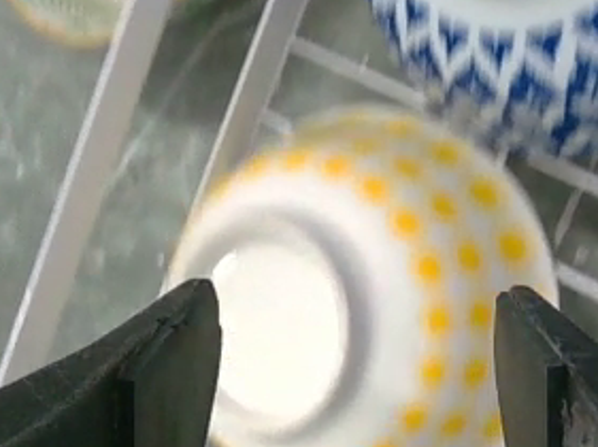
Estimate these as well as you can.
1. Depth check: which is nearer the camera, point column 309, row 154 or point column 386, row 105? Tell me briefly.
Going with point column 309, row 154.
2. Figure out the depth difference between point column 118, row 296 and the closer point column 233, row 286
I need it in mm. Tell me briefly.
It's 153mm farther away.
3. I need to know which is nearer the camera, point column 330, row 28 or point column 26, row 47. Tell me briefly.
I'd say point column 330, row 28.
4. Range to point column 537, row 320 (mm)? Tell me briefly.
Its depth is about 119mm.
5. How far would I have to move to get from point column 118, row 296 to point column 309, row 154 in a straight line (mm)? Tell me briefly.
About 173mm, straight-line.
